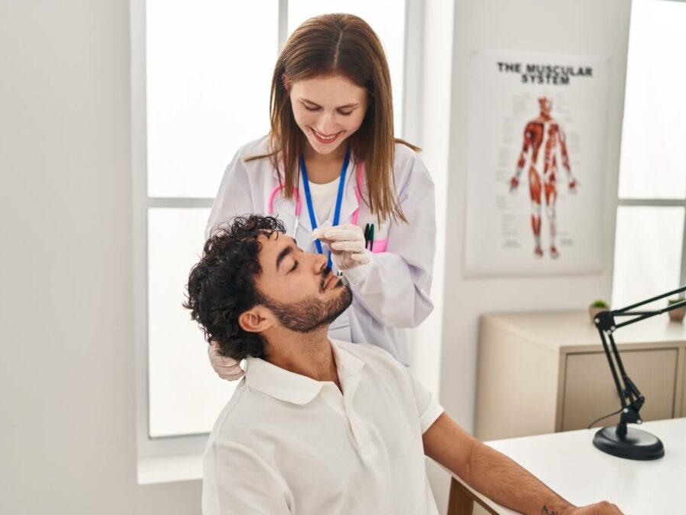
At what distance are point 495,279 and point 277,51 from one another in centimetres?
118

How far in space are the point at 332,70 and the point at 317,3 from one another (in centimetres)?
115

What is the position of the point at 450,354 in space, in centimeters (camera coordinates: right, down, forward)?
(41, 37, 245)

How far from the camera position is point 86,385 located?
2.10 m

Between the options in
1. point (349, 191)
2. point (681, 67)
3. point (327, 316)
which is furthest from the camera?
point (681, 67)

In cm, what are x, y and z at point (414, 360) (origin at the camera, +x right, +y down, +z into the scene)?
(30, 43, 266)

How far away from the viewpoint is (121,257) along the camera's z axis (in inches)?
82.1

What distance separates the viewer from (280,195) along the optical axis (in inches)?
62.7

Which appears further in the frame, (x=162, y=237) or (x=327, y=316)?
(x=162, y=237)

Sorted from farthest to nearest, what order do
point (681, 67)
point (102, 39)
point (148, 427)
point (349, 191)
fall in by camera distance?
point (681, 67), point (148, 427), point (102, 39), point (349, 191)

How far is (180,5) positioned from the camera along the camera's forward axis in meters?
2.26

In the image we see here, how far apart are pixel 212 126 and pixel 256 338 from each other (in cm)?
122

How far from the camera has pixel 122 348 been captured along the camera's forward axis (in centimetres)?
213

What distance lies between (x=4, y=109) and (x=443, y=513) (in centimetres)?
212

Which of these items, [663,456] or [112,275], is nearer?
[663,456]

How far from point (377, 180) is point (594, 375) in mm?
1080

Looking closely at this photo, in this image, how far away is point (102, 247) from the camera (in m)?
2.07

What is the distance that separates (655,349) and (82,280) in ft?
6.24

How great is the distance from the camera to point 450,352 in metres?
2.45

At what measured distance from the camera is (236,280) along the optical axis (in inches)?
52.0

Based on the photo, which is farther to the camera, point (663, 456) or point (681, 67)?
point (681, 67)

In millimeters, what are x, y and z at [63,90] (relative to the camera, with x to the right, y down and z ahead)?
(-860, -512, 1969)

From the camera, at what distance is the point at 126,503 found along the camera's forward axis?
218 centimetres
